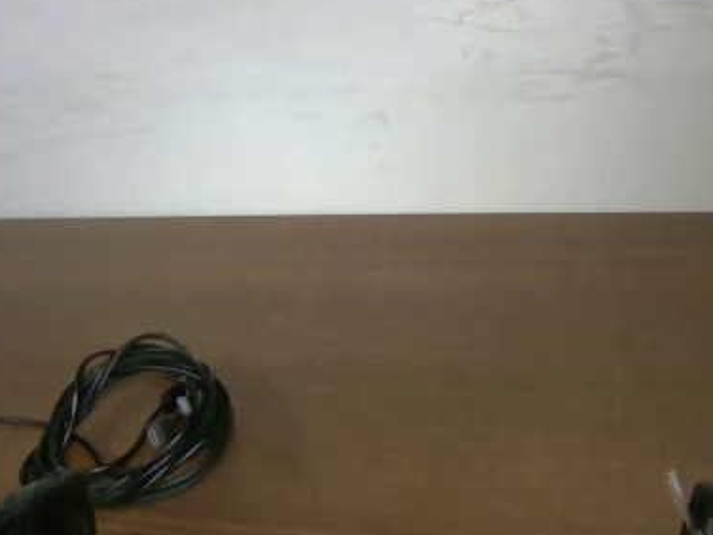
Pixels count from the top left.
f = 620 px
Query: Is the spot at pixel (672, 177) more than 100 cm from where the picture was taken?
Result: no
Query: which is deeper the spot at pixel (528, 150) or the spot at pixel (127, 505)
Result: spot at pixel (528, 150)
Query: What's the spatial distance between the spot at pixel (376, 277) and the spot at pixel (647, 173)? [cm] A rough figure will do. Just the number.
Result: 29
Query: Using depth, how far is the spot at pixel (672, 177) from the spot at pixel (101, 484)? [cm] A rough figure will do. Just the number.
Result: 55
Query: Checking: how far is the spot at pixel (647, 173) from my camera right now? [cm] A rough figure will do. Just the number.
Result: 58
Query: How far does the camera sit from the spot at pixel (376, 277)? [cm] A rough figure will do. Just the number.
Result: 52
